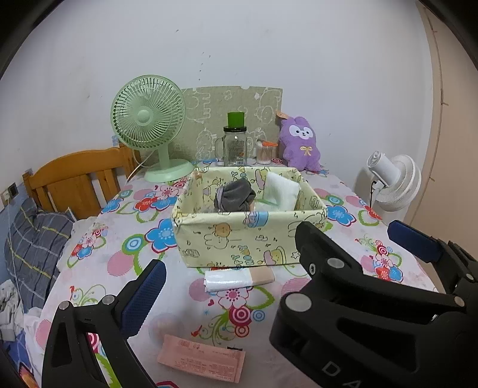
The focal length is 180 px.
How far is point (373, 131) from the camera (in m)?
0.665
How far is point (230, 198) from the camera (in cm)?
26.0
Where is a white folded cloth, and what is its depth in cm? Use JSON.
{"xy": [282, 192], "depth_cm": 29.5}
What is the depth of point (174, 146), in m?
0.645
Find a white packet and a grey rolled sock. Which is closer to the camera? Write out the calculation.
White packet: at (239, 275), depth: about 23.3 cm
Grey rolled sock: at (234, 195), depth: about 25.8 cm
Compare the depths: 23.3 < 25.8
Closer to the camera: white packet
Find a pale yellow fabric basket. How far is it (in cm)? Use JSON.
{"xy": [239, 239], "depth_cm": 22.5}
